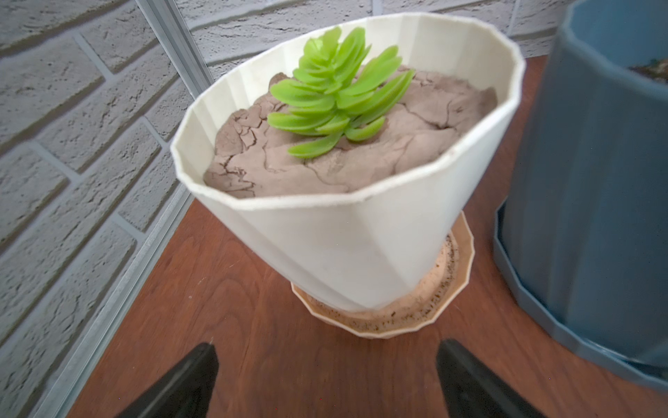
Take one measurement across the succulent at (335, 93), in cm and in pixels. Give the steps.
True size ≈ 4.5 cm
Opposite edges: (298, 65), (380, 128)
Size in pixels = sqrt((380 - 298)^2 + (128 - 65)^2) = 103 px
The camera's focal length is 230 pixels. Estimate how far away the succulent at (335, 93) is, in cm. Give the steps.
Depth = focal length * true size / size in pixels = 230 * 4.5 / 103 = 10.0 cm
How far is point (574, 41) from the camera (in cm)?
7.7
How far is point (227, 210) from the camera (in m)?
0.07
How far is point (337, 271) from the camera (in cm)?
8.5
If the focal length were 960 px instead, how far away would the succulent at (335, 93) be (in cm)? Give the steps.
Depth = focal length * true size / size in pixels = 960 * 4.5 / 103 = 41.9 cm
